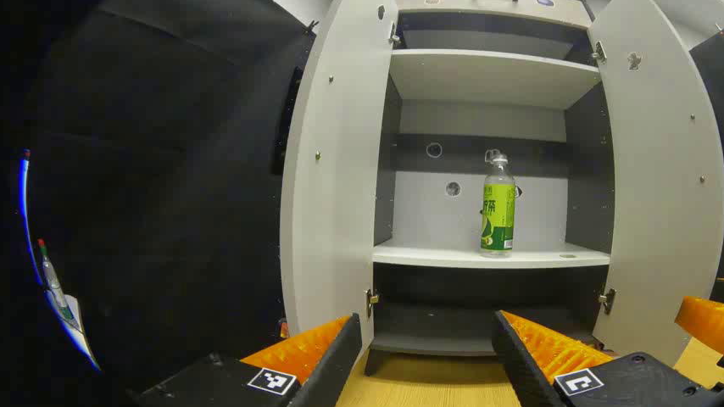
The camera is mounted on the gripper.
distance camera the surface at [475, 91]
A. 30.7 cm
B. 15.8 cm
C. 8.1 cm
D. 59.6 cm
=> D
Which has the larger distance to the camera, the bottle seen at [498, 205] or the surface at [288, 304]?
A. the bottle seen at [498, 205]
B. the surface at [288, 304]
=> A
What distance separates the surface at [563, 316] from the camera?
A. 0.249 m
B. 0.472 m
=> B
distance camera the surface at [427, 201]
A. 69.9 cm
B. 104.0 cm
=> A
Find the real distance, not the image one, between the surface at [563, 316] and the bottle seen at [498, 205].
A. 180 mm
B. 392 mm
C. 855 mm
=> B
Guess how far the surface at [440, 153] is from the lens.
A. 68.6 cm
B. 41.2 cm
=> A
